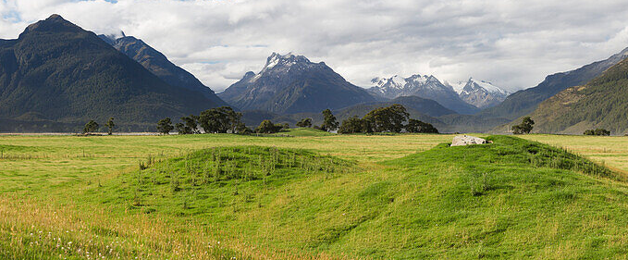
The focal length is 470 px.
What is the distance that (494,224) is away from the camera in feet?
62.3

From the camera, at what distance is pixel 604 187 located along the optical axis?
71.5 ft

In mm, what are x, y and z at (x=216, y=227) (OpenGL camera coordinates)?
(-4311, -4460, -22200)

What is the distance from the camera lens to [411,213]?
844 inches

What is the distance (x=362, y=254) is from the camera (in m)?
18.2

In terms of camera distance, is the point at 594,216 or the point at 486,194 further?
the point at 486,194

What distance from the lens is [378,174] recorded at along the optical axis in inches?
1126

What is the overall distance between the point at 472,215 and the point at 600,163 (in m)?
31.4

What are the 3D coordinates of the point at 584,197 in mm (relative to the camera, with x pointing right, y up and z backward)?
(12391, -3096, -20190)

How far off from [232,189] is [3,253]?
20.3 meters

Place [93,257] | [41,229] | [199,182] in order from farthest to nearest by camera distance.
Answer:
1. [199,182]
2. [41,229]
3. [93,257]

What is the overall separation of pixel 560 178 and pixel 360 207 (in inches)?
428

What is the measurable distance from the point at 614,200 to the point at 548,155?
54.3ft

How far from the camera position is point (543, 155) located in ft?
115

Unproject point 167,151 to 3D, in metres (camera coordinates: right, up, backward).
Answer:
(-23.48, -3.65, -81.57)

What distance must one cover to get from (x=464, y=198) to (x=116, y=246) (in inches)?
631

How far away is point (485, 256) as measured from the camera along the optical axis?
16879 millimetres

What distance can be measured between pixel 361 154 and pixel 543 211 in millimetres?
56114

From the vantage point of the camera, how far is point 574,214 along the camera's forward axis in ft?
61.5

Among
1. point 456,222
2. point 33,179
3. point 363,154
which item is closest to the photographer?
point 456,222

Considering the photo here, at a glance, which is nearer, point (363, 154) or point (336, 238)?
point (336, 238)

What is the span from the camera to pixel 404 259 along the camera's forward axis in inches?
682
